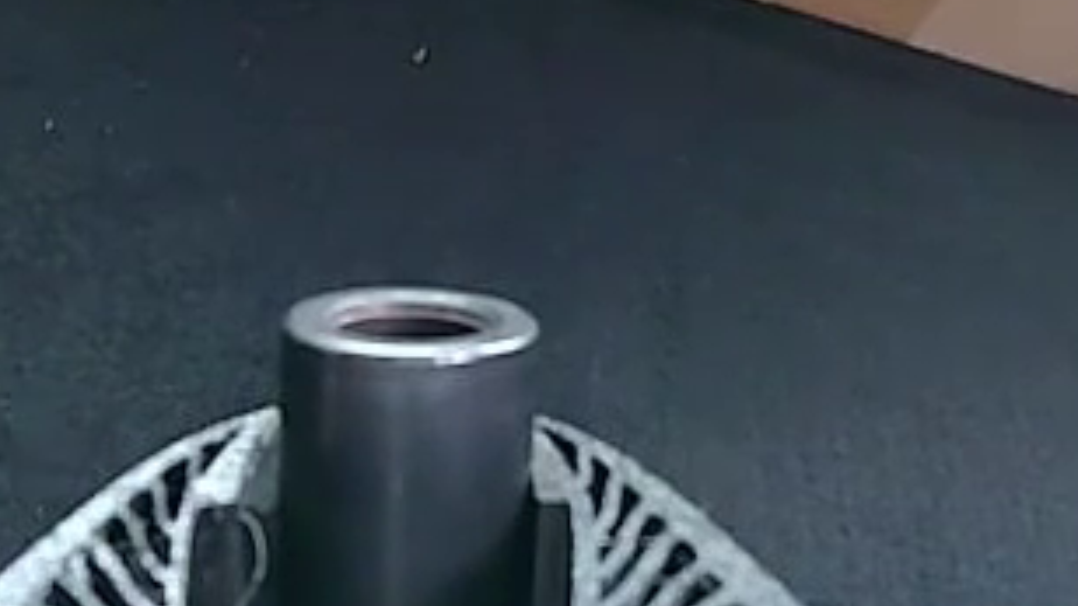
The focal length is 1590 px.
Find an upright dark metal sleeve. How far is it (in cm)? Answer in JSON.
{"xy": [407, 586], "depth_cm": 12.0}
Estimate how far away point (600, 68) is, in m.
0.399
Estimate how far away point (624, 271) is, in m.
0.355
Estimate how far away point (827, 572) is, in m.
0.317
